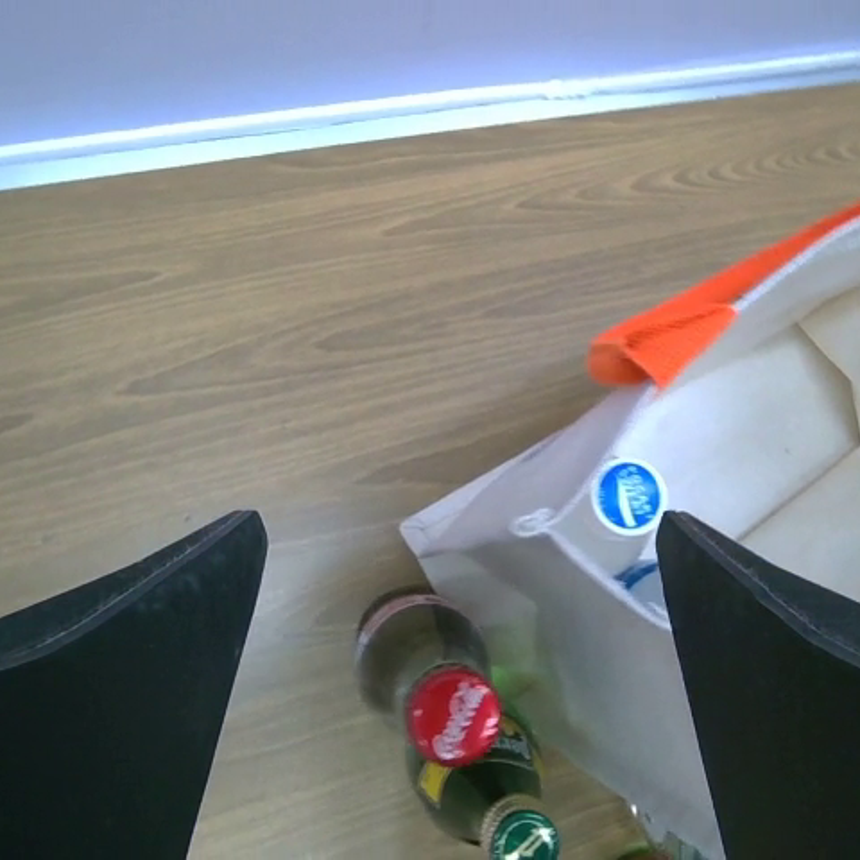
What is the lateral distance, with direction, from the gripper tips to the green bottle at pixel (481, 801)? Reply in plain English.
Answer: The horizontal offset in the image from the tool tip to the green bottle at pixel (481, 801) is 0.3 cm to the right.
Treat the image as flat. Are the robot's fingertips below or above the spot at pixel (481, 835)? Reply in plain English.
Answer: In the image, the robot's fingertips are above the spot at pixel (481, 835).
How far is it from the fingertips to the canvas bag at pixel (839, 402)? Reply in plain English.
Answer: The gap from the gripper tips to the canvas bag at pixel (839, 402) is around 44.7 cm.
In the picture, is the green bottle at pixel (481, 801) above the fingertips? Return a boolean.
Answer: False.
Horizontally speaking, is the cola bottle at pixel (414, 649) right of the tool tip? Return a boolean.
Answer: False
